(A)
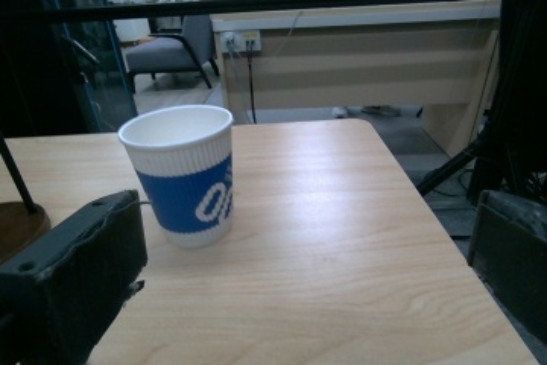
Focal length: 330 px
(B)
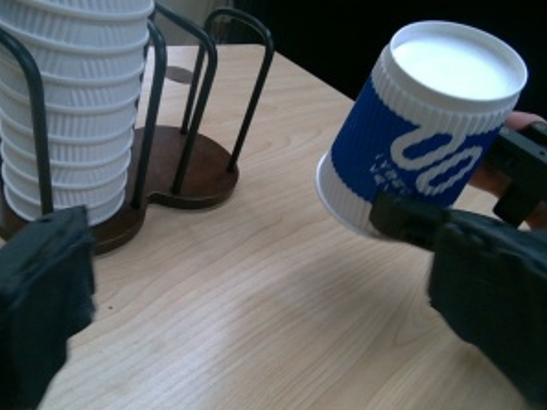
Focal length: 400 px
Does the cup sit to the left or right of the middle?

right

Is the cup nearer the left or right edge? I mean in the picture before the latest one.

left

